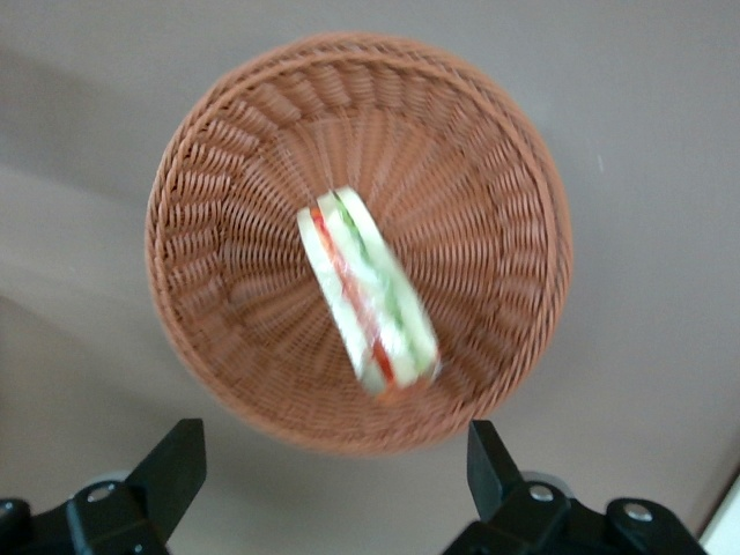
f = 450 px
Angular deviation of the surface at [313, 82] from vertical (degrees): 31
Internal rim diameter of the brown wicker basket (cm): 27.4
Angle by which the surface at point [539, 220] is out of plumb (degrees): 24
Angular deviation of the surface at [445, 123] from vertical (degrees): 28
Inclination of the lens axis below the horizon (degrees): 77
